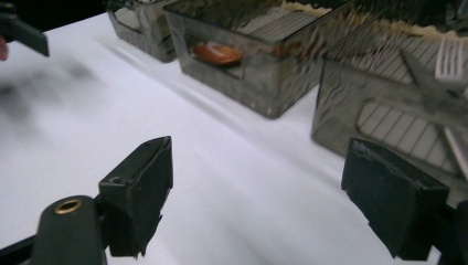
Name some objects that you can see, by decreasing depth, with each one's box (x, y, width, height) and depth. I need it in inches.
1. clear gray plastic bin: [107, 0, 69, 62], 11.8 in
2. orange plastic object: [192, 44, 49, 22], 11.4 in
3. silver fork: [435, 36, 33, 144], 10.3 in
4. clear gray plastic bin: [164, 0, 207, 118], 7.2 in
5. clear gray plastic bin: [312, 12, 156, 169], 5.6 in

